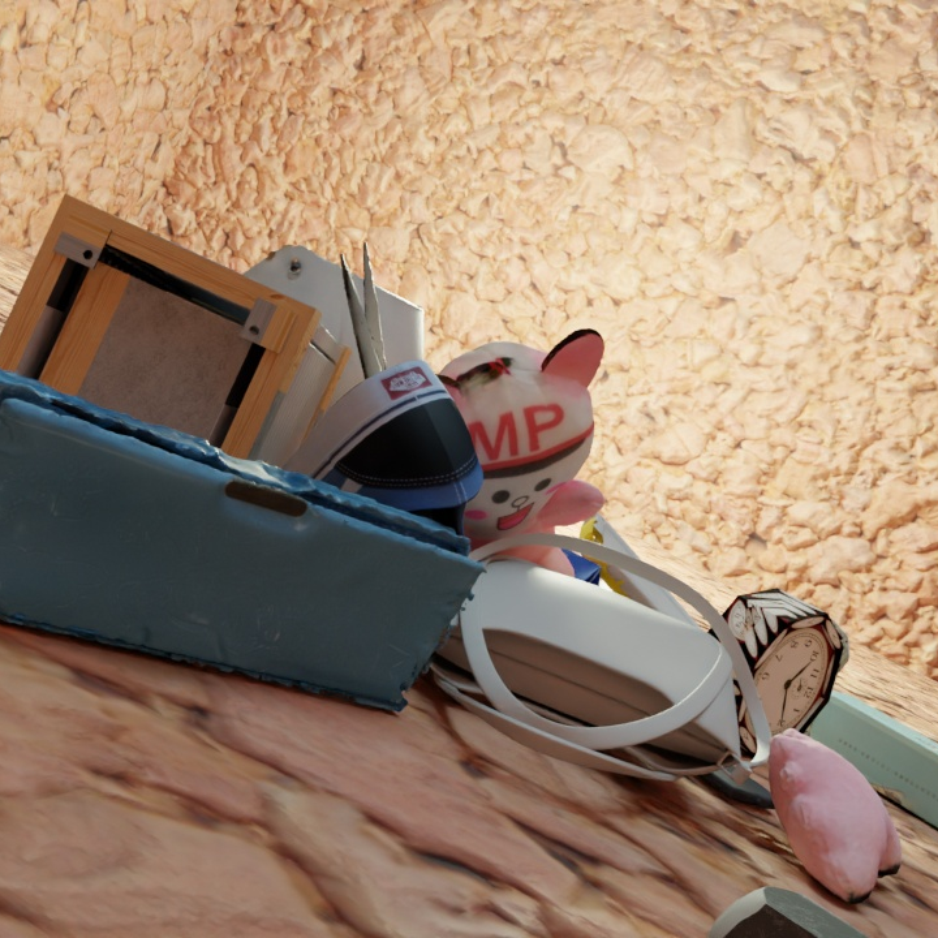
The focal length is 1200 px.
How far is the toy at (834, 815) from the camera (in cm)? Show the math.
Opposite edges: (771, 736), (877, 882)
Actual size: about 9.6 cm
Size in the image = sqrt((877 - 771)^2 + (882 - 736)^2) = 180 px
Depth = focal length * actual size / size in the image = 1200 * 9.6 / 180 = 64.0 cm
